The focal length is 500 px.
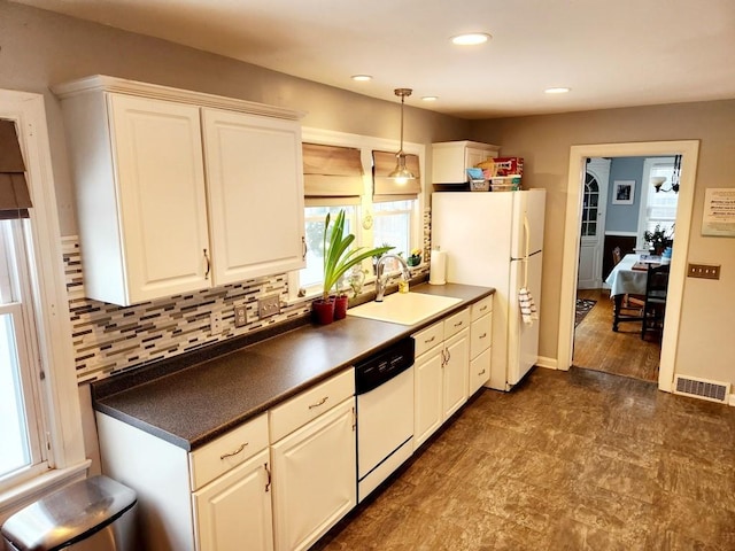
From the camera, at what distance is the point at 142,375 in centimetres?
206

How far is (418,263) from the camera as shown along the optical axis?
12.8ft

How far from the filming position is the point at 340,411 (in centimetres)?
229

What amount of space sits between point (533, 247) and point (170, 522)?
325 centimetres

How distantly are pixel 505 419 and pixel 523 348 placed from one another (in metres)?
0.72

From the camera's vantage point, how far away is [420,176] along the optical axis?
3.94 metres

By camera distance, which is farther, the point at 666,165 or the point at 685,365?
the point at 666,165

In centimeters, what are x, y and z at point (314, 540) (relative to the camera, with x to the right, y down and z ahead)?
(-24, 118, 221)

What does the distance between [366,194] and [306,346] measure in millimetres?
1262

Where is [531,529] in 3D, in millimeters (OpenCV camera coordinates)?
(800, 1243, 2422)

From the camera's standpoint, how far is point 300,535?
6.97 feet

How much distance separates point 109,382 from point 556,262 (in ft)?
11.9

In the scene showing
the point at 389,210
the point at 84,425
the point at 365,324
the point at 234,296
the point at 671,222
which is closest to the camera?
the point at 84,425

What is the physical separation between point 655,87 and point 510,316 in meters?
1.81

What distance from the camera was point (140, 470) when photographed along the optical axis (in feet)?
5.92

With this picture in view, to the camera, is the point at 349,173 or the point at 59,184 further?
the point at 349,173

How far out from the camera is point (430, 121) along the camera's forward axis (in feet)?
13.1

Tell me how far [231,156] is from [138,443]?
1.14 metres

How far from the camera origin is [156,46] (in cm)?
202

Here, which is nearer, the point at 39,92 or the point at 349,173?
the point at 39,92

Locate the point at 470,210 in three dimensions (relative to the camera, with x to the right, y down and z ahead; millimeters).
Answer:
(810, -511, 3904)

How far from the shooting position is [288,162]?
228 cm

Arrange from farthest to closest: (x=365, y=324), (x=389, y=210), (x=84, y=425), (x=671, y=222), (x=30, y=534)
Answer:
(x=671, y=222) > (x=389, y=210) > (x=365, y=324) > (x=84, y=425) > (x=30, y=534)
